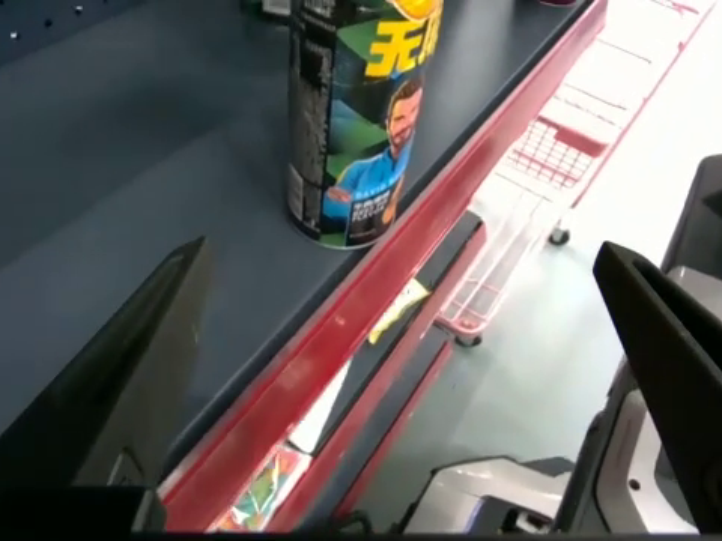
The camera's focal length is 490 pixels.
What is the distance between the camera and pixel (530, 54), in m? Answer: approx. 0.43 metres
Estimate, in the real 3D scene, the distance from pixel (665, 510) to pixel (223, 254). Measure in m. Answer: approx. 0.32 metres
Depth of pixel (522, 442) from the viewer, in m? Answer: approx. 1.19 metres
